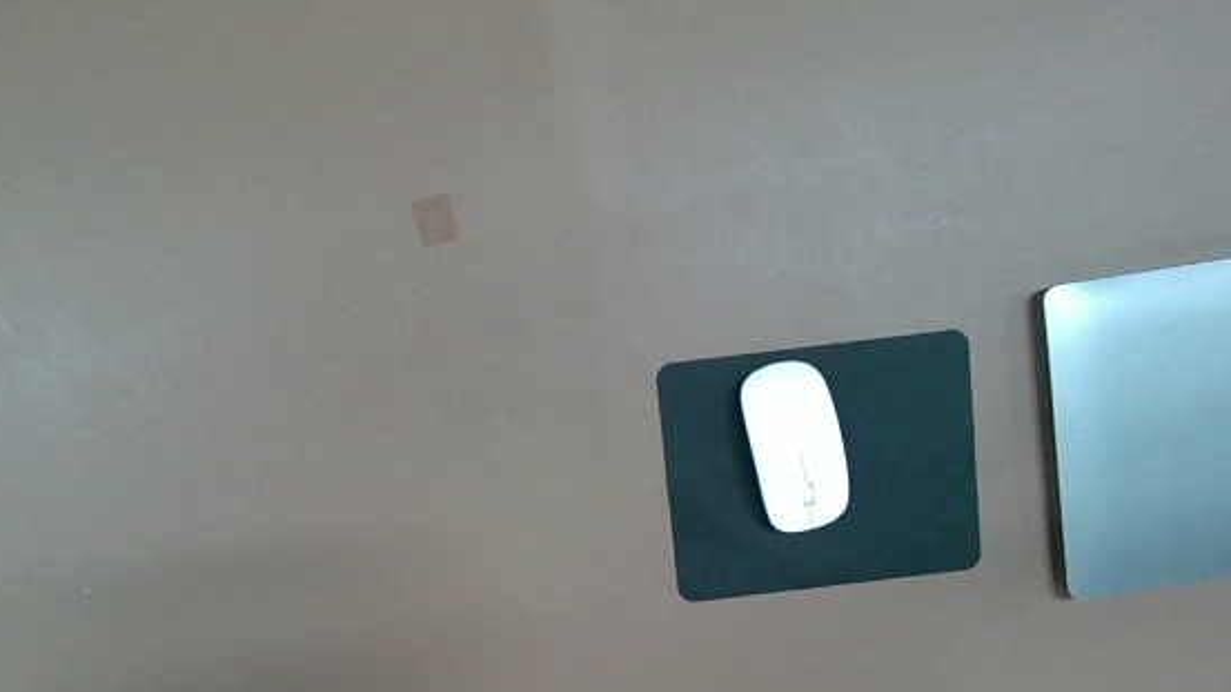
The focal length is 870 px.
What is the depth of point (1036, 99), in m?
0.544
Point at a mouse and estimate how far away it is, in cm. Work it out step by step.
Pixel: (789, 406)
Edges: (778, 364), (815, 527)
Apparent size = sqrt((815 - 778)^2 + (527 - 364)^2) = 167 px
Real size ≈ 11.0 cm
Depth = focal length * real size / apparent size = 870 * 11.0 / 167 = 57.3 cm
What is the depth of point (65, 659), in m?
0.596
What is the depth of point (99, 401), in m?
0.572
